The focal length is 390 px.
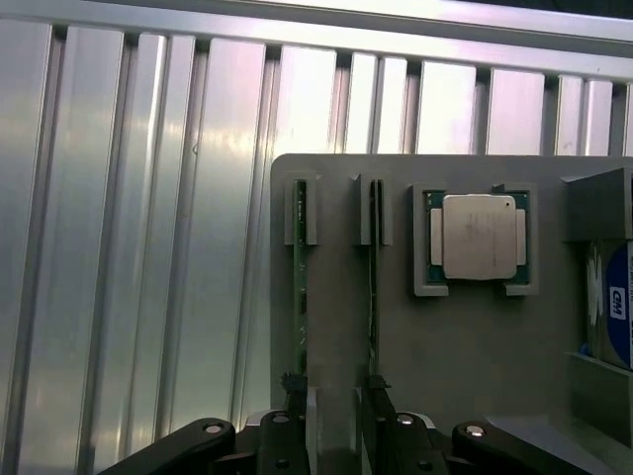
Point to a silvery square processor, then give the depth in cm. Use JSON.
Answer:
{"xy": [479, 237], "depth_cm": 19.5}

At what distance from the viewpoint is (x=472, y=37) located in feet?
0.725

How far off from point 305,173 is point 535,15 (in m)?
0.167

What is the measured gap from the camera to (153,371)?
0.679ft

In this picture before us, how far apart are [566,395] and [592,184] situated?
0.113 m

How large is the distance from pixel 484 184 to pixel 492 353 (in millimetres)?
91

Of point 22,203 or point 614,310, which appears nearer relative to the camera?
point 614,310

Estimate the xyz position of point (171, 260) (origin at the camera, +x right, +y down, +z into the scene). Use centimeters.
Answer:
(-7.8, 1.0, 21.0)

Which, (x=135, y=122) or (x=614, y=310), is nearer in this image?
(x=614, y=310)

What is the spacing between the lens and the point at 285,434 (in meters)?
0.092

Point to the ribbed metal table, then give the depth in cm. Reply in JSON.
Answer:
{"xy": [147, 247], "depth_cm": 20.9}

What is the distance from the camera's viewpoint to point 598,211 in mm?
188

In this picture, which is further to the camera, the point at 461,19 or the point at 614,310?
the point at 461,19

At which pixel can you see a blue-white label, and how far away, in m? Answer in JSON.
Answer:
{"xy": [614, 301], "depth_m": 0.185}

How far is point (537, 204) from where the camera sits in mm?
211

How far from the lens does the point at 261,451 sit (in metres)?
0.086

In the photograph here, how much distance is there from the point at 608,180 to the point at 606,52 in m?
0.095

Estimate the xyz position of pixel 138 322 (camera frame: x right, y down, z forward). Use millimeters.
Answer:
(-95, 43, 208)

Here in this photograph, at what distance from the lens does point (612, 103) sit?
8.83 inches

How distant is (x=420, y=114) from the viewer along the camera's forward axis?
0.217 meters

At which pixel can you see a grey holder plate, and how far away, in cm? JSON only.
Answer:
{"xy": [465, 345], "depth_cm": 20.7}
